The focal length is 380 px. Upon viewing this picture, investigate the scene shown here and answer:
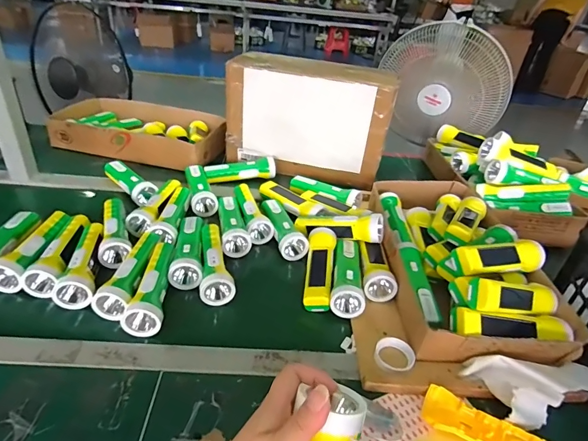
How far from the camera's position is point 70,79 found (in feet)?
3.849

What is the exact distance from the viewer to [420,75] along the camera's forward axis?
1.173 metres

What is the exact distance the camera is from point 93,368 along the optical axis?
19.10 inches

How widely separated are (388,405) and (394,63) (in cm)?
105.4

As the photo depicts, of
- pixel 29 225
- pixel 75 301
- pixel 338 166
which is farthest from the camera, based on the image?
pixel 338 166

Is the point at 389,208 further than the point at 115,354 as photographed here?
Yes

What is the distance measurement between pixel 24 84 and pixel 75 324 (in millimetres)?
1082

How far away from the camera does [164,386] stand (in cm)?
47.3

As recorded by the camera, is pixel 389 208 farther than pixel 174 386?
Yes

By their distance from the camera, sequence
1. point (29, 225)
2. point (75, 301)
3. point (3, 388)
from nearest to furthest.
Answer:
point (3, 388) < point (75, 301) < point (29, 225)

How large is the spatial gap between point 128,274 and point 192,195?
0.880 feet

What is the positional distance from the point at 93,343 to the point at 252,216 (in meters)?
0.346

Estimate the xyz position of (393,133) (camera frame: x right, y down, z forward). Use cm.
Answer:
(33.1, -28.9, 126.1)

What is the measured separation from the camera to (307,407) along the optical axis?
0.845 ft

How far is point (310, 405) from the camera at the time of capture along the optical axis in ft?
0.843

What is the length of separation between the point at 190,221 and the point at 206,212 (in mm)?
70

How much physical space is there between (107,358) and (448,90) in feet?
3.714

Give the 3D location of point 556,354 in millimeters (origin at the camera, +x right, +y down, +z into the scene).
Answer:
(352, 180, 506)

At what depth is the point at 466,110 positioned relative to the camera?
3.829 ft

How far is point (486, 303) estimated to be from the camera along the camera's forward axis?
487 millimetres

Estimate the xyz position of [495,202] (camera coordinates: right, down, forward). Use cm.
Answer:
(43.4, -3.9, 81.3)

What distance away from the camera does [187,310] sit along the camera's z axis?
23.53 inches

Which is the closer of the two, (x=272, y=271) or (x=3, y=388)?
(x=3, y=388)
